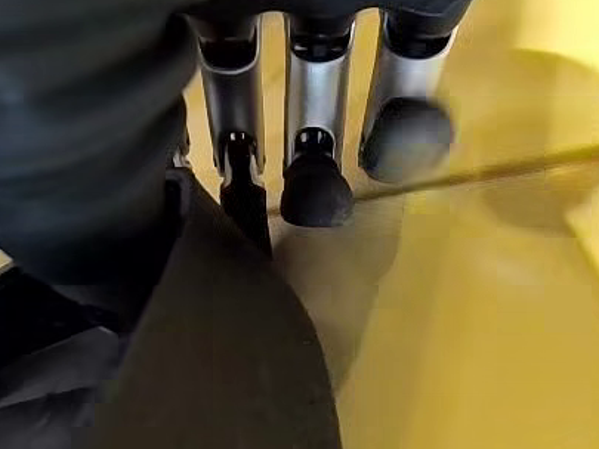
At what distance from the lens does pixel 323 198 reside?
4.62 inches

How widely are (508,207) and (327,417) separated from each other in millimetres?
88

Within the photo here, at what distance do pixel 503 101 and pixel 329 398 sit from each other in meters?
0.11

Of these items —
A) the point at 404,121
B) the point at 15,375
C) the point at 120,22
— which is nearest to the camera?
the point at 120,22

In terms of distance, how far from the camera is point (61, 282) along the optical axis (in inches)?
3.04

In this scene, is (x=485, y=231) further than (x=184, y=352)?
Yes

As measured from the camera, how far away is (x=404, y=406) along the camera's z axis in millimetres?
126

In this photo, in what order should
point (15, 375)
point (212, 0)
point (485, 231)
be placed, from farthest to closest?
point (15, 375), point (485, 231), point (212, 0)

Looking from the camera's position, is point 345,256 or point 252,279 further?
point 345,256

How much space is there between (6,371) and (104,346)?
0.177 feet

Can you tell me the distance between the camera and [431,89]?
108 mm

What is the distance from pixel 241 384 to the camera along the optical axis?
0.231 feet

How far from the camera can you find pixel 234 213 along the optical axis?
129mm

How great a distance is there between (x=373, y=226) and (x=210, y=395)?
0.10 m

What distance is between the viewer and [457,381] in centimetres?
12.2

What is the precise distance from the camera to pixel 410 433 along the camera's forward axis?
0.12 meters

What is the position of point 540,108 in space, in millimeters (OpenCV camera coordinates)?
(72, -35, 144)

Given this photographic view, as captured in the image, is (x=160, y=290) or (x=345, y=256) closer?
(x=160, y=290)

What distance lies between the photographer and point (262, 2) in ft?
0.26

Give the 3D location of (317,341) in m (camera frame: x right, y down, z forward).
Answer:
(0.004, 0.024, 0.093)

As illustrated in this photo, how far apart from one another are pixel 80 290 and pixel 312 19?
0.07m

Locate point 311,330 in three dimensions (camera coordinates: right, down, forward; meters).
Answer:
(0.002, 0.021, 0.094)

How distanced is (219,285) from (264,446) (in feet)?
0.09
